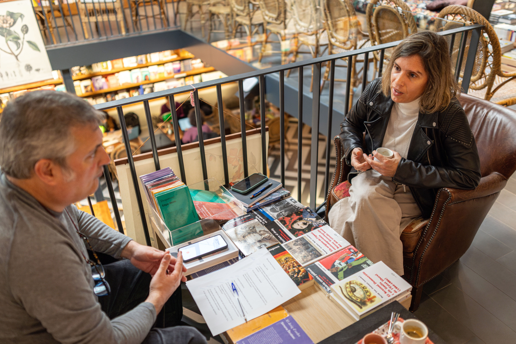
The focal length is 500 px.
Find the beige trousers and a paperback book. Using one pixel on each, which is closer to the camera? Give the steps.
Beige trousers: at (375, 217), depth ≈ 170.6 cm
Paperback book: at (369, 289), depth ≈ 136.4 cm
Comparison: 136.4 < 170.6
Closer to the camera: paperback book
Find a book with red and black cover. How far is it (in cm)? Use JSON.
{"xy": [338, 267], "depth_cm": 145.5}
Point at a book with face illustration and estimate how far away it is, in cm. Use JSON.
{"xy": [295, 225], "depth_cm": 163.4}
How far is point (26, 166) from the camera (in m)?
1.059
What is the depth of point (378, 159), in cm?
166.9
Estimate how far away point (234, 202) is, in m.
1.765
